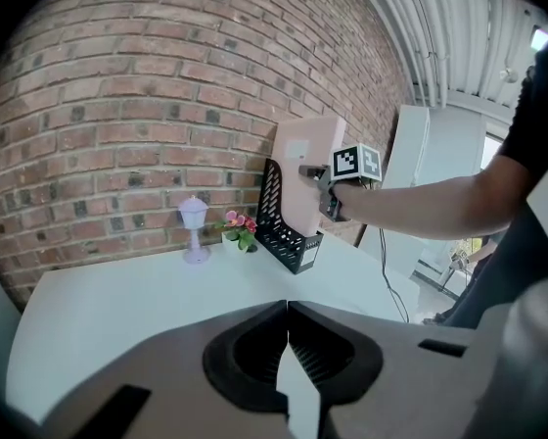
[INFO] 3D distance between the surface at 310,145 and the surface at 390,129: 1.36 meters.
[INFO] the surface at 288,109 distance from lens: 0.47 meters.
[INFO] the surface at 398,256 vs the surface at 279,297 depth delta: 0.74 meters.
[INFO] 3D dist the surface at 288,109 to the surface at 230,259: 0.56 meters.
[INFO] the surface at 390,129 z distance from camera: 1.04 meters.
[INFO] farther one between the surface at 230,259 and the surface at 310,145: The surface at 230,259.
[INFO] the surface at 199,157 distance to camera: 0.38 meters.
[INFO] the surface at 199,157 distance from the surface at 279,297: 0.44 meters.
